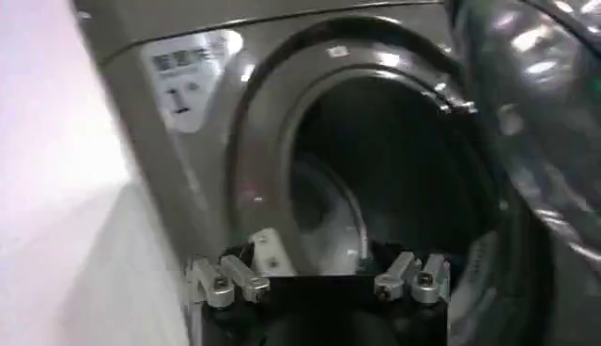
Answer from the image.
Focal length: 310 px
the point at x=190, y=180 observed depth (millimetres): 373
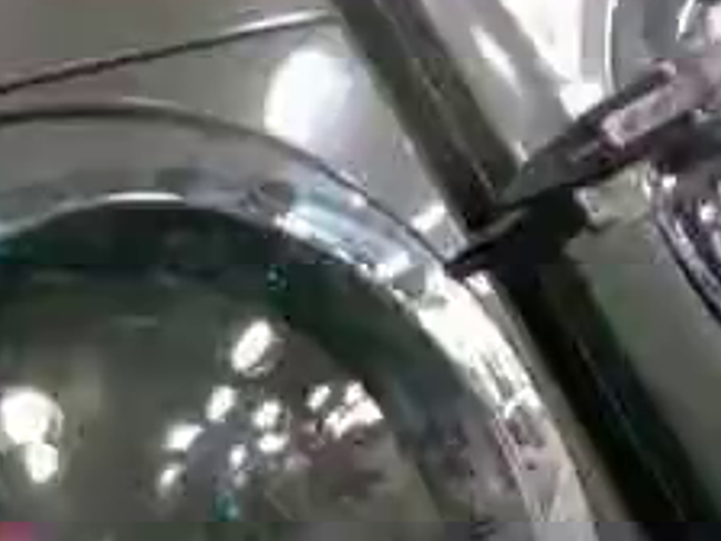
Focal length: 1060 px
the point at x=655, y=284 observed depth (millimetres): 862
